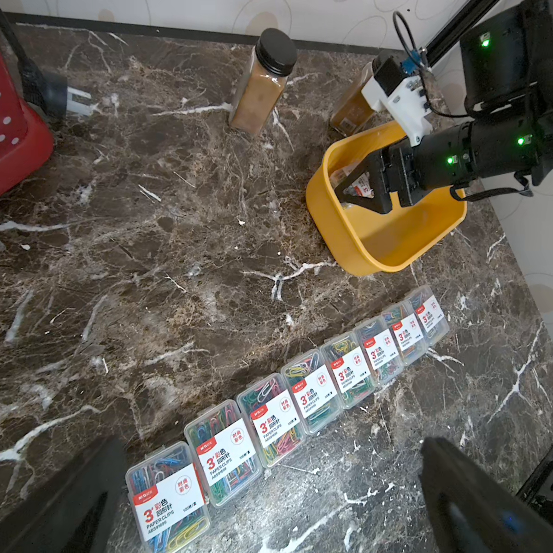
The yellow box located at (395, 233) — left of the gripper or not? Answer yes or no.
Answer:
No
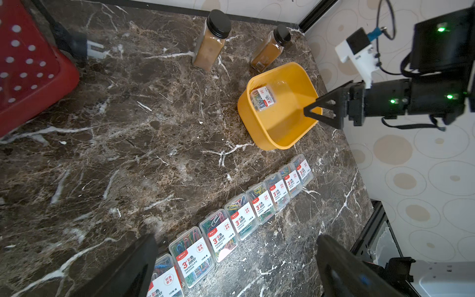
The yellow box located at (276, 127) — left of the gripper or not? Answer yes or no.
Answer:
No
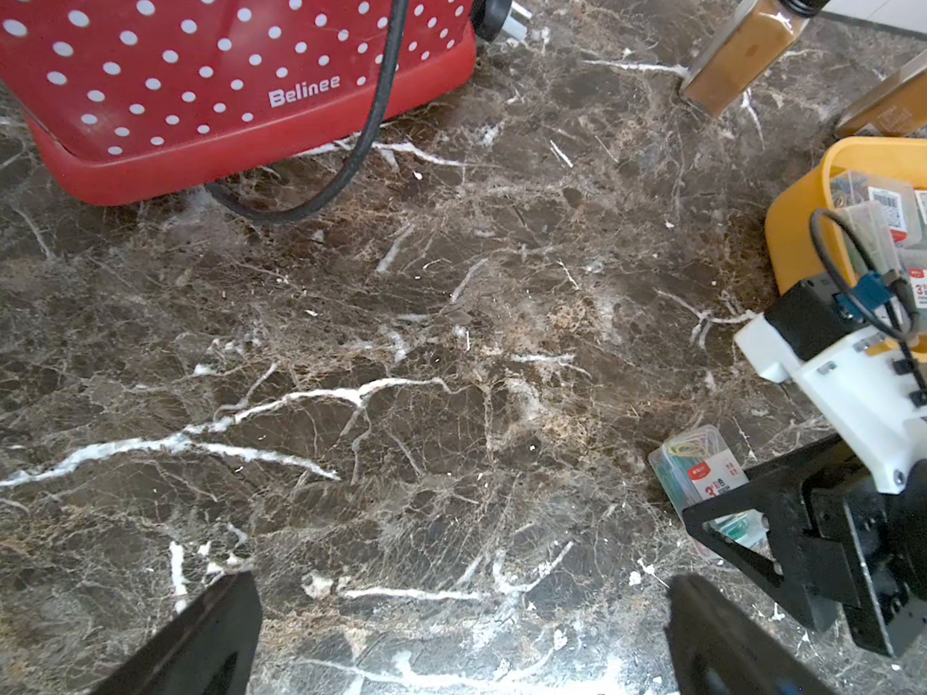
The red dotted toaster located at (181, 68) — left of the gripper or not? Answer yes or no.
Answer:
Yes
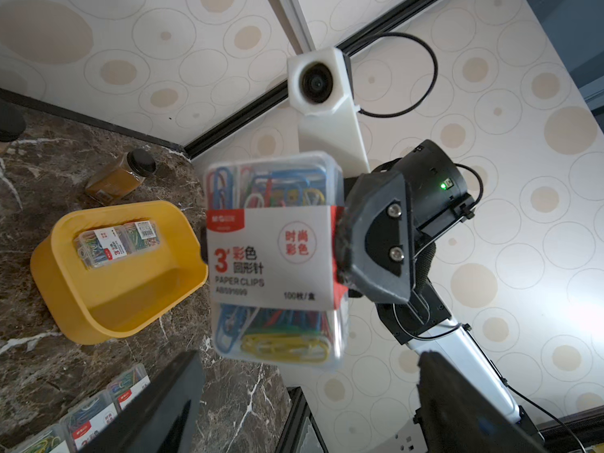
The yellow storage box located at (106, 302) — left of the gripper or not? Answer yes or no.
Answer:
Yes
